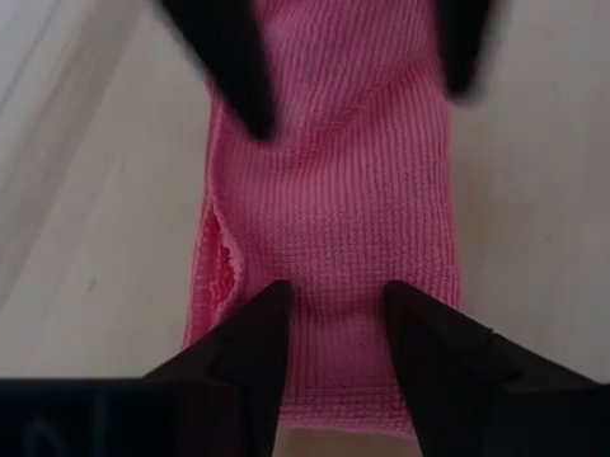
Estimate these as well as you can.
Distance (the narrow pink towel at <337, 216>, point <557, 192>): 70 mm
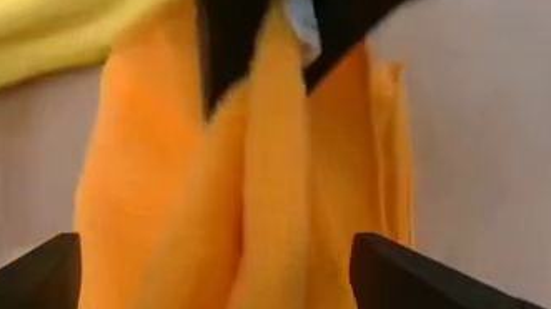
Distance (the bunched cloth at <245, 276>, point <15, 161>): 131 mm
